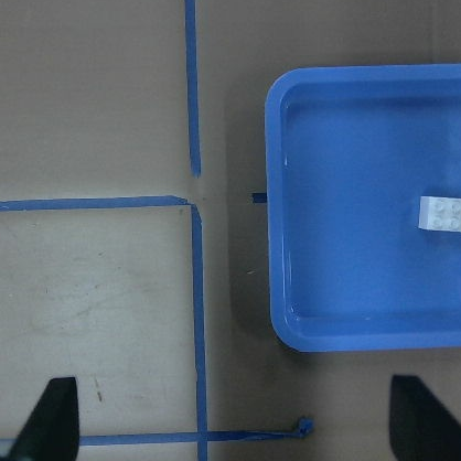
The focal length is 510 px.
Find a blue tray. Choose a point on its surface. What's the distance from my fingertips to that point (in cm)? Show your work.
Where the fingertips would meet: pixel (236, 381), depth ≈ 16.0 cm
Blue tray: pixel (364, 140), depth ≈ 50.5 cm
Ahead = object depth - fingertip depth = 50.5 - 16.0 = 34.5 cm
Right of the fingertips ≈ 15.3 cm
Down from the fingertips ≈ -11.5 cm
Straight-line distance = √(ahead² + right² + down²) = √(34.5² + 15.3² + (-11.5)²) = 39.5 cm
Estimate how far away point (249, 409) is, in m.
0.516
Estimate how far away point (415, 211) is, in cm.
50.8
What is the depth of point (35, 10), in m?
0.499
